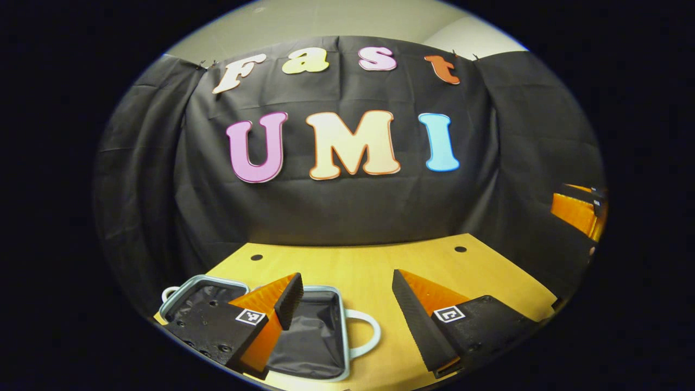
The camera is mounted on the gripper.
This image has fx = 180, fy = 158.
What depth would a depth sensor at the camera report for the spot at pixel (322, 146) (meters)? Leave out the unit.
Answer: 0.60
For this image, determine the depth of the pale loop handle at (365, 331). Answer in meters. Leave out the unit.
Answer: 0.27
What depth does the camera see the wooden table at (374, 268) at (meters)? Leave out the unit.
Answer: 0.53
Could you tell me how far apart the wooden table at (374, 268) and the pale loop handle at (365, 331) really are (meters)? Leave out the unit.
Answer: 0.27
